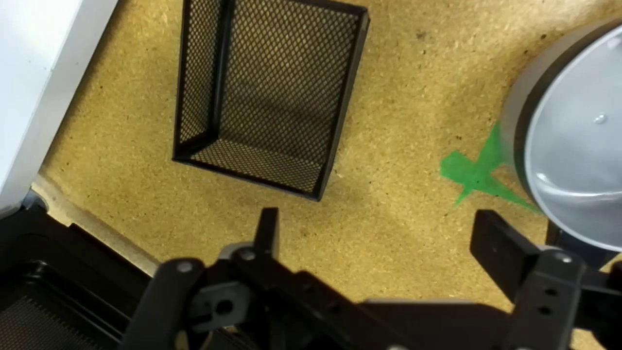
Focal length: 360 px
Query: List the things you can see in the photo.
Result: There is a black mesh basket, a round grey container, green tape, a white object at the upper left, a black object at the lower left and a black gripper.
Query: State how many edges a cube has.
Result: A cube has twelve edges.
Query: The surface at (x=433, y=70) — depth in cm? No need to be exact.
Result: 23
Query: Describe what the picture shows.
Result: A black gripper is held over a speckled tan surface with a black mesh basket, a round grey container and some green tape on it.
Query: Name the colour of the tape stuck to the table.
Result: Bright green
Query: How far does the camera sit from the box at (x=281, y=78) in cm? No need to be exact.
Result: 25
